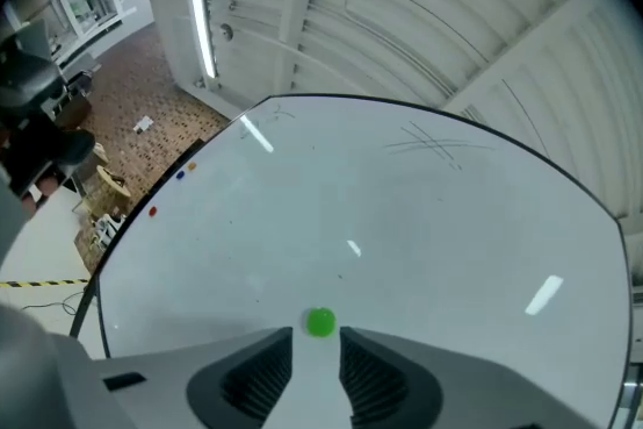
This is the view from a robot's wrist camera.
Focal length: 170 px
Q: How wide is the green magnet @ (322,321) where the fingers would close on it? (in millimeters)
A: 32mm
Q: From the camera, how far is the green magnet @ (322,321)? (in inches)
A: 7in
